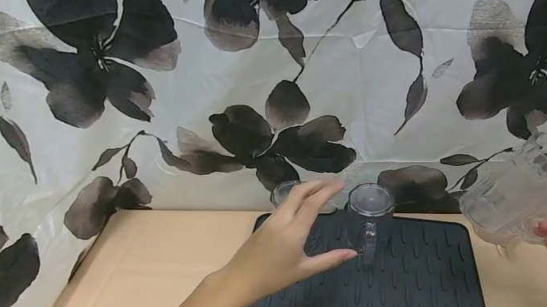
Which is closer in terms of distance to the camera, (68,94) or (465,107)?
(465,107)

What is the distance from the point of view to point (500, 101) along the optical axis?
50.6cm

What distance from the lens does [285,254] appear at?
374 millimetres

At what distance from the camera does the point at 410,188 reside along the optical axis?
2.187 ft

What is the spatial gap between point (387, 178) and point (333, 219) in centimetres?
13.7

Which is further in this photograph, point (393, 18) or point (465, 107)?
point (465, 107)

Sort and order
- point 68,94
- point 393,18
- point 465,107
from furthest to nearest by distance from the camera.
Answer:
point 68,94
point 465,107
point 393,18

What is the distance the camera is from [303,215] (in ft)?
1.249

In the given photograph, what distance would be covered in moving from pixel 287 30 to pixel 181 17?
147 millimetres

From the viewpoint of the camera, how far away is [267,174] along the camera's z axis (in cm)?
69.6

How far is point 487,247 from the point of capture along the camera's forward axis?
2.033 ft

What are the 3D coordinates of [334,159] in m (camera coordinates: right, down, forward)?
(0.106, 0.012, 0.648)

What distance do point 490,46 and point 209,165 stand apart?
0.476 metres

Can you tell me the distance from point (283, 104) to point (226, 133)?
0.352 feet

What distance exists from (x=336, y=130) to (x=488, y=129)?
237 millimetres

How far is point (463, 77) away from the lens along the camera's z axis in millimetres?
481

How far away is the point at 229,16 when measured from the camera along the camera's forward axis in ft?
1.542

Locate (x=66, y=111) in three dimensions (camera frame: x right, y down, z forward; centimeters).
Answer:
(-27.7, -6.2, 57.9)

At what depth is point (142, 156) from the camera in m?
0.715

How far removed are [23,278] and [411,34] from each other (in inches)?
24.37

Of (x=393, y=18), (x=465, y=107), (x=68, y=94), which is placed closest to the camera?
(x=393, y=18)

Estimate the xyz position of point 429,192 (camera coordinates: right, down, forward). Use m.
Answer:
(0.288, 0.080, 0.664)
